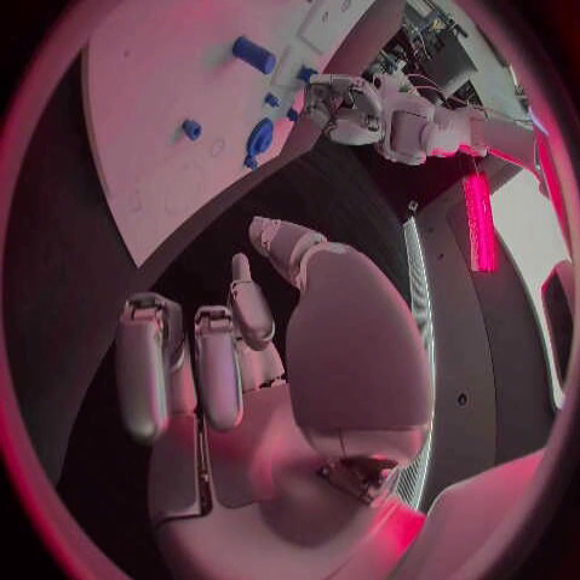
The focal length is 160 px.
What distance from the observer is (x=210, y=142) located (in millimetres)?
148

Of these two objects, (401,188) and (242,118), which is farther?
(401,188)

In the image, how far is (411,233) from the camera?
219.7 cm

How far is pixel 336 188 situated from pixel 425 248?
1.537m

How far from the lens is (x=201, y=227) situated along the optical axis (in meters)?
0.289

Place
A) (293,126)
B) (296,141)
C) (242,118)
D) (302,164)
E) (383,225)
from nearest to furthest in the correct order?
(242,118)
(293,126)
(296,141)
(302,164)
(383,225)

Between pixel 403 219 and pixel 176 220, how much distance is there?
3.177 metres

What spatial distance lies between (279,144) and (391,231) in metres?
2.148

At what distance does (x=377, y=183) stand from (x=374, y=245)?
1427 mm

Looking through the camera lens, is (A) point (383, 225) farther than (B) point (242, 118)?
Yes

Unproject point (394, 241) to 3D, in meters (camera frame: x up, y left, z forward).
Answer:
(0.508, -1.370, 1.874)

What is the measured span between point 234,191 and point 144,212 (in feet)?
0.774

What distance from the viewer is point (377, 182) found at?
2258 mm

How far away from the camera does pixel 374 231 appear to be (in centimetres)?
159.1

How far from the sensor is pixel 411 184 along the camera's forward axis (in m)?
2.105

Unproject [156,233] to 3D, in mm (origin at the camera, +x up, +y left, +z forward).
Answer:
(58, 169, 162)

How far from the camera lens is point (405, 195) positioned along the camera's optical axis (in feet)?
7.244

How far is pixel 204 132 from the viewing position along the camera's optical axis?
0.419 ft

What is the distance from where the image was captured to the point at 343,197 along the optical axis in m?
1.433

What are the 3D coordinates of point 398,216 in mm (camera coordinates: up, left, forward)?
(1015, -1880, 2360)

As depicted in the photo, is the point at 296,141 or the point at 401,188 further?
the point at 401,188

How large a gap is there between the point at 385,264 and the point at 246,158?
1639 mm

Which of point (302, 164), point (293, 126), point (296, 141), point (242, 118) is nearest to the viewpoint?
point (242, 118)
